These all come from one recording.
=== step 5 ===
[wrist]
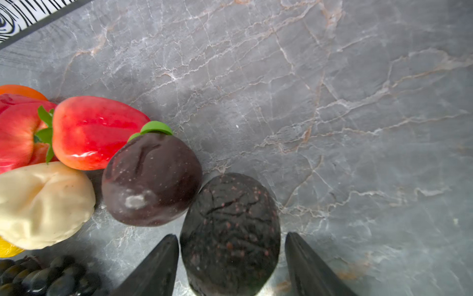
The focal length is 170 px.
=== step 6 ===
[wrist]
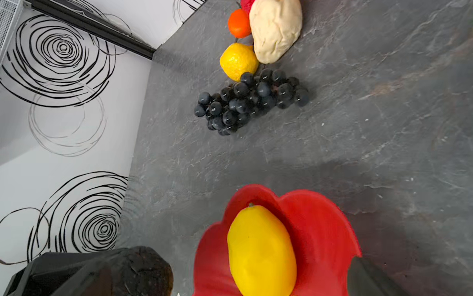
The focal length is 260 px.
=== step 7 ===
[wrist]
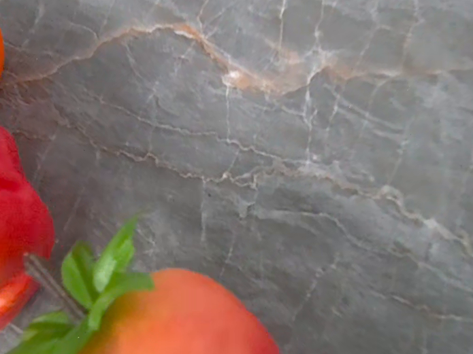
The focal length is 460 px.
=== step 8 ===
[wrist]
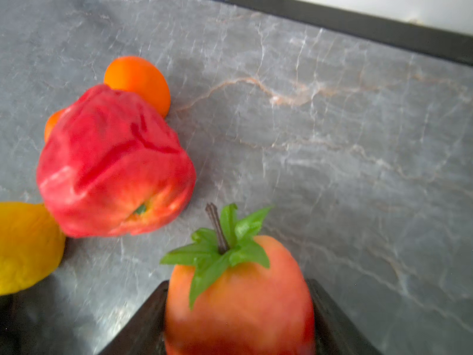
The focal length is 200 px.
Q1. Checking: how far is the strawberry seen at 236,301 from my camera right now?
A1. 6.3 centimeters

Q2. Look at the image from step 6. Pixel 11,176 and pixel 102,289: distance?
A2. 76.0 centimeters

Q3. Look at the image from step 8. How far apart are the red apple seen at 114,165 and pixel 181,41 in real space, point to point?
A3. 14.8 centimeters

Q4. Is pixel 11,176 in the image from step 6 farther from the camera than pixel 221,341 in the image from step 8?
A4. yep

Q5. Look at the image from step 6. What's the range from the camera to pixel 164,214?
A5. 54.0 centimeters

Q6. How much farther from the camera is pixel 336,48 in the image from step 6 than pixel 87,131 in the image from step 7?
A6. 14.5 centimeters

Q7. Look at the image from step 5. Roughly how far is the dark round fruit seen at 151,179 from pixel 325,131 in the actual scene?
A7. 11.7 centimeters

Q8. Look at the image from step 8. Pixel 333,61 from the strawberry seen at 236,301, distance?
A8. 14.5 centimeters

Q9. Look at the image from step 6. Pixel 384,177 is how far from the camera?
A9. 23.3 centimeters

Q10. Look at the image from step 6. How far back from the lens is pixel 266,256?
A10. 23.8 centimeters

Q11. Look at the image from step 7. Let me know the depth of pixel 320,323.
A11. 12.2 centimeters

